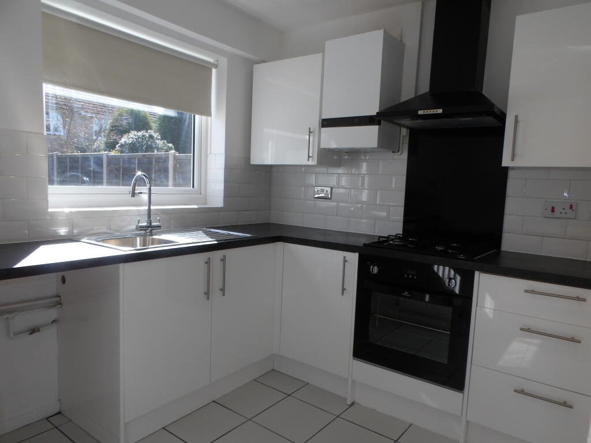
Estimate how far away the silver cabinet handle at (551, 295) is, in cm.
171.6
